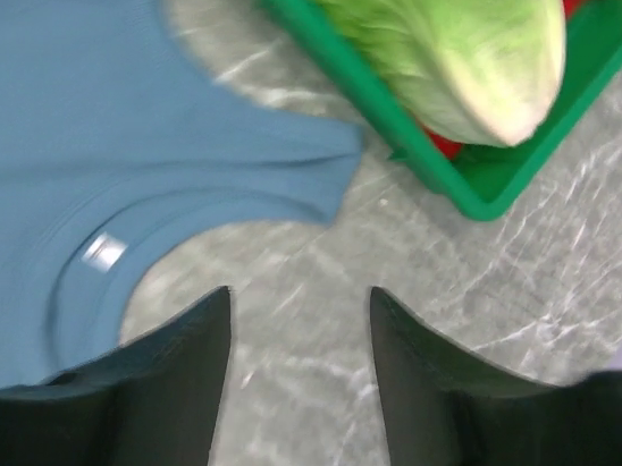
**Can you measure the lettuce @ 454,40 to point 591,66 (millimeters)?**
~138 mm

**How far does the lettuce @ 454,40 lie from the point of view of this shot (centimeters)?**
~21.1 cm

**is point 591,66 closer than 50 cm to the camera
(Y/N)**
Y

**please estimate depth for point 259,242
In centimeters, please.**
~29.2 cm

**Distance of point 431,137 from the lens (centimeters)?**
~28.1 cm

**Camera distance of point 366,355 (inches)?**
~12.7 in

